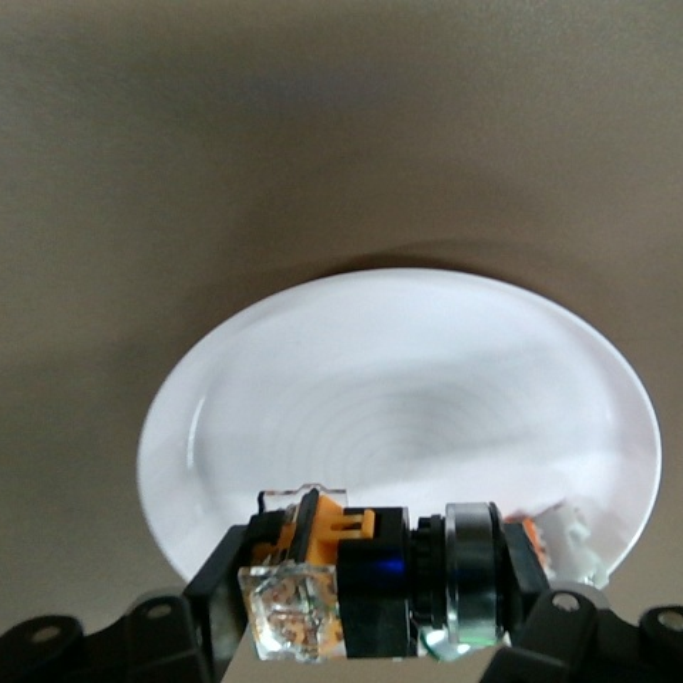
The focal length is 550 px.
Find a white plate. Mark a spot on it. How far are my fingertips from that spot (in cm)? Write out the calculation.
Where the fingertips would meet: pixel (376, 544), depth ~ 16.4 cm
White plate: pixel (420, 390), depth ~ 19.3 cm
Ahead = object depth - fingertip depth = 19.3 - 16.4 = 2.9 cm
Right of the fingertips ~ 1.3 cm
Down from the fingertips ~ -4.3 cm
Distance = sqrt(ahead**2 + right**2 + down**2) = sqrt(2.9**2 + 1.3**2 + (-4.3)**2) = 5.3 cm
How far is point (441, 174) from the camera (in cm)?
15.9
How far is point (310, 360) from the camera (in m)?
0.185
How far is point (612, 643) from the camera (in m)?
0.104
